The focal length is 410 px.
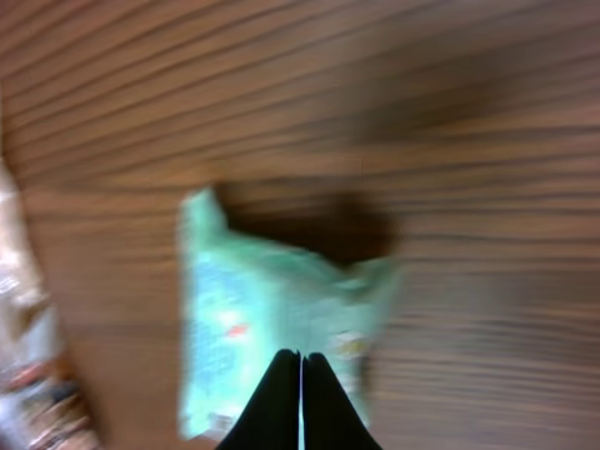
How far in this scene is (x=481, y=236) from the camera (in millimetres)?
138

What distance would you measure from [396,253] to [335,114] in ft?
0.18

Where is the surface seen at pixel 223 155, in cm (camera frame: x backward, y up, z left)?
(-15.6, 2.7, 2.9)

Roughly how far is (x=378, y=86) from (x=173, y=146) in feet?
0.27

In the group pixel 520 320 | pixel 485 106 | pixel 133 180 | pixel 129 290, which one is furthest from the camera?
pixel 129 290

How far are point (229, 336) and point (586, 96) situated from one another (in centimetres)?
15.0

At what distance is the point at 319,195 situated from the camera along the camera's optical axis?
15.0 centimetres

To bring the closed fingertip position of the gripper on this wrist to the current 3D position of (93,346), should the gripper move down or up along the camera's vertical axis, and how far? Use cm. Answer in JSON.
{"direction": "down", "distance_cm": 3.1}

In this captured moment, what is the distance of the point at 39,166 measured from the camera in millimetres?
186

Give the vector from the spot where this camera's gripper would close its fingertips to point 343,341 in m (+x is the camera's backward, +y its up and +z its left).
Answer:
(-0.056, -0.009, -0.015)

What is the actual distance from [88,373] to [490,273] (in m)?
0.21

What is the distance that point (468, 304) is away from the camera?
0.484 ft

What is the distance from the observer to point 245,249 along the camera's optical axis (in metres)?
0.16

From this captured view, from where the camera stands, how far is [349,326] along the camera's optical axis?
0.15 metres

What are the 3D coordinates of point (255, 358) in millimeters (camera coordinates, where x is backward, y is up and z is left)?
(-164, -54, 18)

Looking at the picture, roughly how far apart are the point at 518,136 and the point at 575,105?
1.7cm

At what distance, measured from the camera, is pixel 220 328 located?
0.561 ft

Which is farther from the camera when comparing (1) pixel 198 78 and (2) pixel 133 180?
(2) pixel 133 180

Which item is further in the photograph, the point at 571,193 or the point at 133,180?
the point at 133,180

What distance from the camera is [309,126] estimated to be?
0.14 metres

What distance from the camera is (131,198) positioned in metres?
0.18

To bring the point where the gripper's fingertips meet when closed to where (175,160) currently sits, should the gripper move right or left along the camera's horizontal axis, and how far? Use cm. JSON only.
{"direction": "left", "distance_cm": 5.1}

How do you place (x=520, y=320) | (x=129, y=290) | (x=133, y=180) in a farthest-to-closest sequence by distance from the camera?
(x=129, y=290)
(x=133, y=180)
(x=520, y=320)

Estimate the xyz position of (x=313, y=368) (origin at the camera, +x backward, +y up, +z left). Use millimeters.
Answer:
(-81, -29, -3)

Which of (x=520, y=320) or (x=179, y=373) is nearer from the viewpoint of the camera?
(x=520, y=320)

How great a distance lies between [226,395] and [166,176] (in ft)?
0.33

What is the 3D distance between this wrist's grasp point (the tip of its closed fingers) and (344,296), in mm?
53
